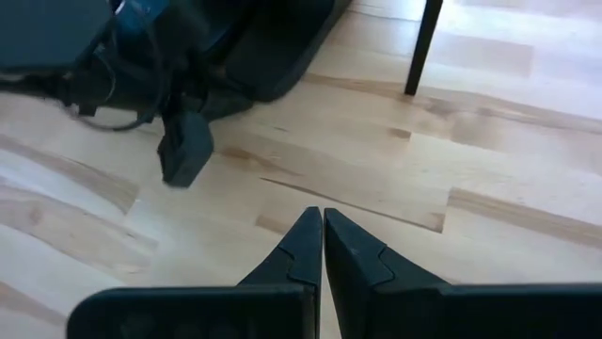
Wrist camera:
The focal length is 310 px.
point [333, 119] camera distance	12.3 inches
point [251, 137] camera range	12.5 inches
depth at point [127, 87]	8.4 inches
point [101, 141] depth (from camera)	13.6 inches
distance from point [333, 119] to point [127, 87]	7.2 inches
